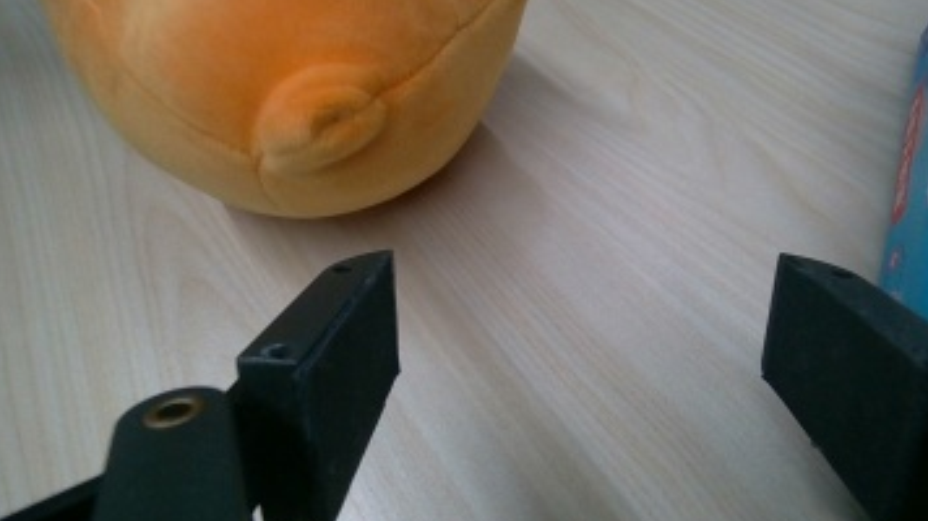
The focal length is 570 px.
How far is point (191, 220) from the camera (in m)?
0.21
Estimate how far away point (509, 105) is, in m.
0.23
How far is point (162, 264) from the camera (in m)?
0.20
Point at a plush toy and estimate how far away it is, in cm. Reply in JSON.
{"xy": [288, 61], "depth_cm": 13.6}
